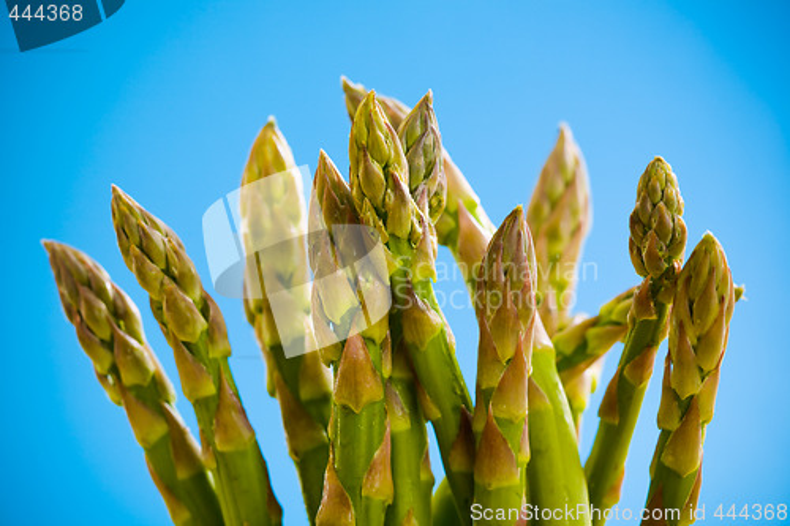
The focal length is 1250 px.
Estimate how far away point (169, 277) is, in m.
0.324
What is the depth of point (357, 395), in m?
0.288
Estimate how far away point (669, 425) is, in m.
0.312
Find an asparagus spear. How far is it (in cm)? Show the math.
Location: (413, 288)
Opposite edges: (365, 98), (470, 518)
Size in pixels = √((470 − 365)² + (518 − 98)²) = 433 px
Real size ≈ 10.5 cm
Depth = focal length × real size / size in pixels = 1250 × 10.5 / 433 = 30.3 cm
